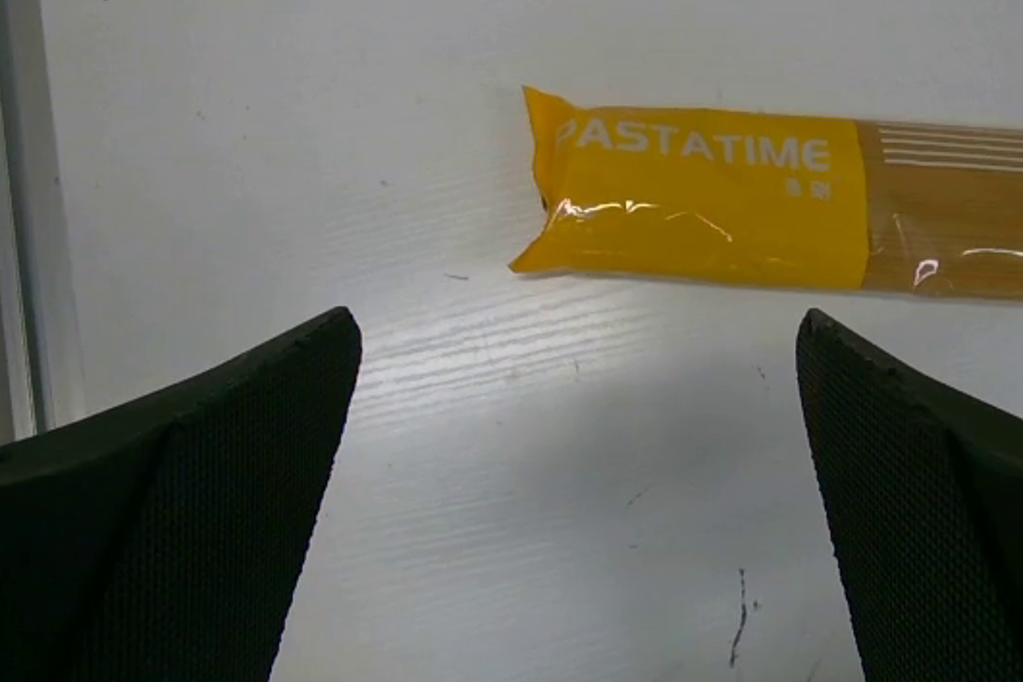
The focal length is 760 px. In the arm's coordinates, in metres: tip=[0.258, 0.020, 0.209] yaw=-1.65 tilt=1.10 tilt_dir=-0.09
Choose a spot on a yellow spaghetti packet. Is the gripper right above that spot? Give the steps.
Yellow spaghetti packet: at (704, 195)
Spot straight below the gripper: (585, 368)
Error right in the picture ≈ 0.050 m
Error up in the picture ≈ 0.072 m
Picture right, in the arm's axes = (cos(yaw), sin(yaw)) = (cos(-1.65), sin(-1.65)) = (-0.079, -0.997)
Picture up, in the arm's axes = (-sin(yaw), cos(yaw)) = (0.997, -0.079)
Move = error right · picture right + error up · picture up = 0.050 · (-0.079, -0.997) + 0.072 · (0.997, -0.079) = (0.068, -0.056) m
Target = tip + move = (0.258, 0.020) + (0.068, -0.056) = (0.326, -0.036) m
Distance to move = √(0.068² + (-0.056)²) = 0.088 m
Lined up (within 0.02 m)? 0.088 ≥ 0.02, so no
